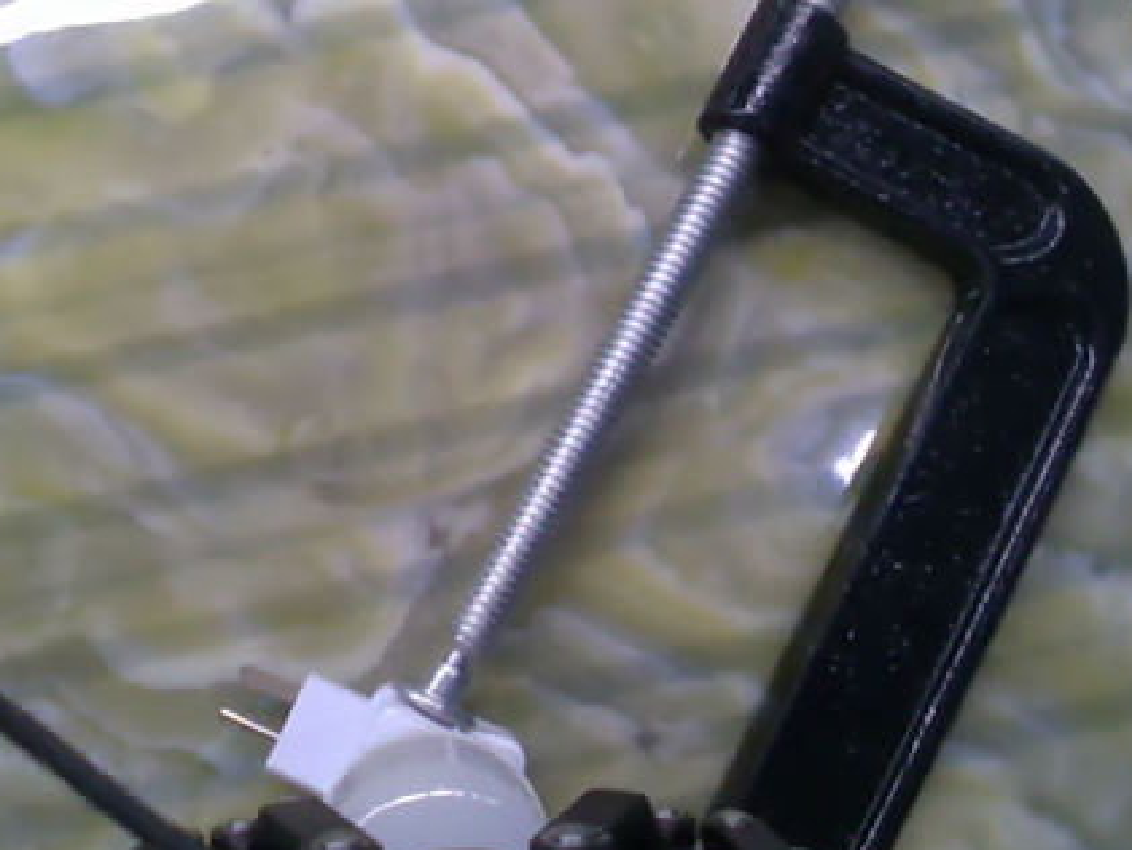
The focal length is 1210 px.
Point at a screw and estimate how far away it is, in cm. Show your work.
Location: (732, 160)
Opposite edges: (439, 706), (745, 134)
Apparent span = sqrt((745 - 439)**2 + (706 - 134)**2) = 649 px
Actual span ~ 17.4 cm
Depth = focal length * actual span / apparent span = 1210 * 17.4 / 649 = 32.4 cm
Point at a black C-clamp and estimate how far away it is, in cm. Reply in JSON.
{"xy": [937, 176], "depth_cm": 33.7}
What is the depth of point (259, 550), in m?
0.34
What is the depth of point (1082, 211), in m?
0.34
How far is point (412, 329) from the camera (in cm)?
34.6
